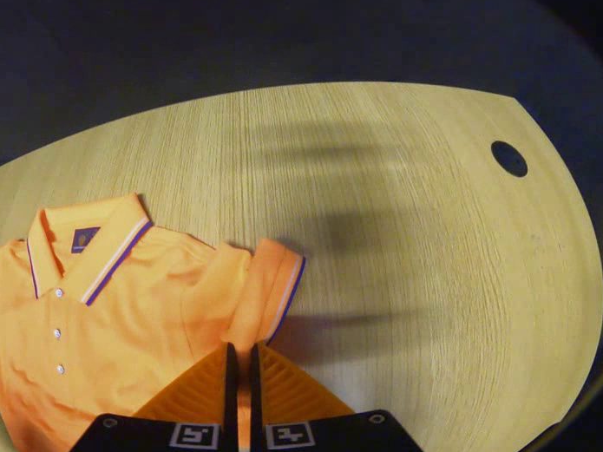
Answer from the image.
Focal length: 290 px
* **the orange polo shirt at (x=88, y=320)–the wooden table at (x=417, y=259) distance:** 27.8 cm
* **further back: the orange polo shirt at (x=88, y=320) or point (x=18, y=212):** point (x=18, y=212)
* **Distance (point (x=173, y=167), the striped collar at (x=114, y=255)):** 11.4 cm
